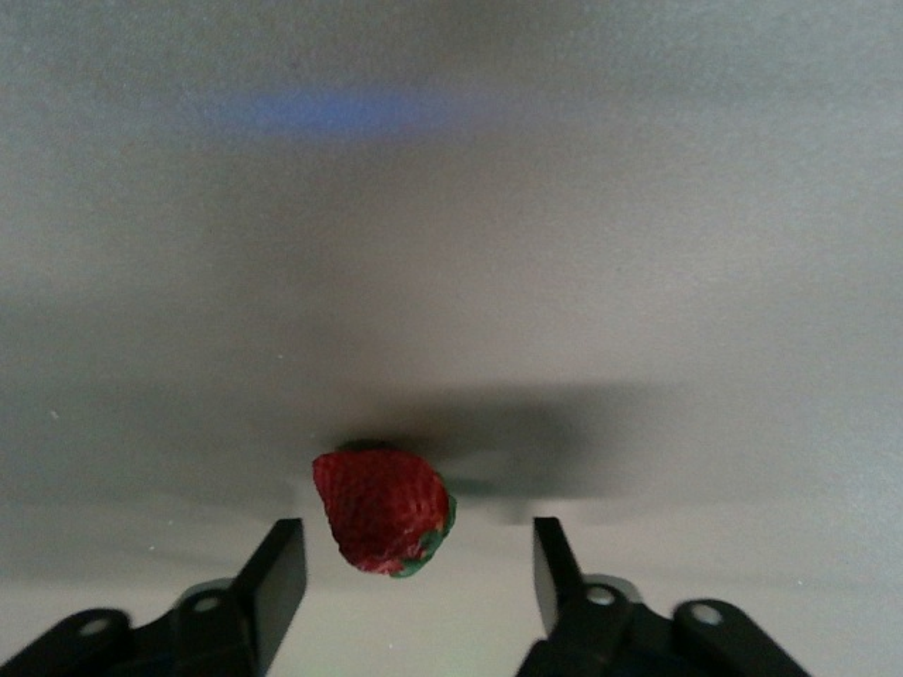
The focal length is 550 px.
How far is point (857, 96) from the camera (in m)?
0.095
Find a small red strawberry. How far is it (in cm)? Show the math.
Position in the image: (387, 501)
Endpoints: (332, 530), (441, 480)
Span in pixels = sqrt((441 - 332)^2 + (530 - 480)^2) = 120 px
Real span: about 3.0 cm
Depth = focal length * real span / span in pixels = 550 * 3.0 / 120 = 13.8 cm
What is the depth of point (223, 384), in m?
0.138
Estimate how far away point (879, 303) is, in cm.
12.1
